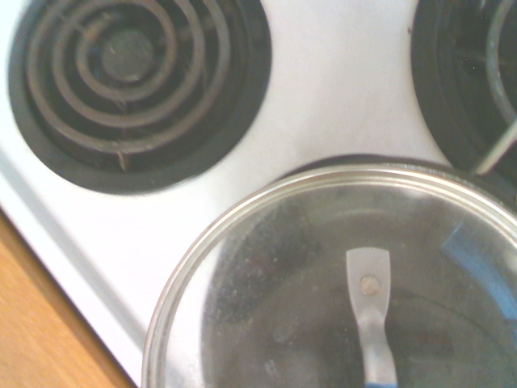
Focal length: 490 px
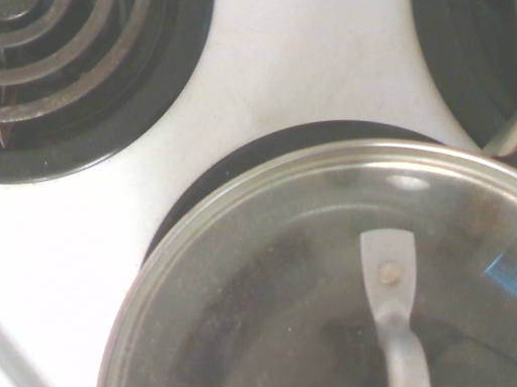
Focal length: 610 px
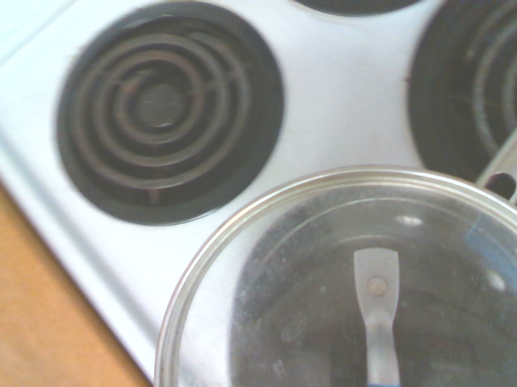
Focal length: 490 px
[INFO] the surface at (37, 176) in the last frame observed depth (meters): 0.386
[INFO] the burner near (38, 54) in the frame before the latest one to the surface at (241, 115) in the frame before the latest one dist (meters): 0.098
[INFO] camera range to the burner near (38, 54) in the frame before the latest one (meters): 0.284
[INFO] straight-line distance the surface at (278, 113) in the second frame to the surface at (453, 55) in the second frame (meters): 0.081
